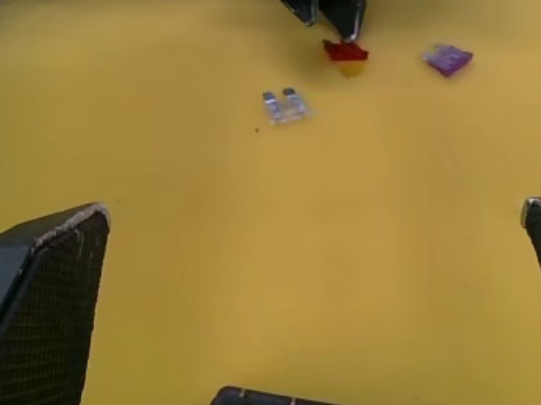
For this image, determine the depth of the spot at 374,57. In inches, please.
Depth: 11.4 inches.
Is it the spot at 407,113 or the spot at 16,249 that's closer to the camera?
The spot at 16,249 is closer.
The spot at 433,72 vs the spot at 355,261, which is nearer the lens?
That would be the spot at 355,261.
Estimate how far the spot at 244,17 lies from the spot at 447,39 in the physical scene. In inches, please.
Best guess: 4.0 inches.
